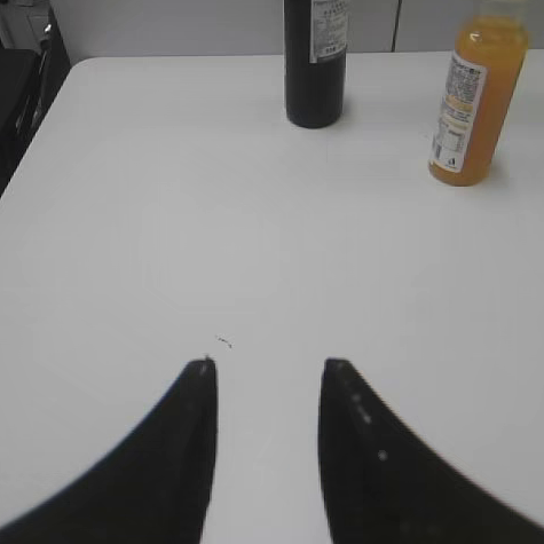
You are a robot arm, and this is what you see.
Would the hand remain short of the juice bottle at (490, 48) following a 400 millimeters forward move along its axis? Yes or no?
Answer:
no
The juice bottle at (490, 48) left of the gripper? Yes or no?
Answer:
no
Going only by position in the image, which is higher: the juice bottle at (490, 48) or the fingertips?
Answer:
the juice bottle at (490, 48)
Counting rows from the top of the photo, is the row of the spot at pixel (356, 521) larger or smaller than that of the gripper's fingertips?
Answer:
larger
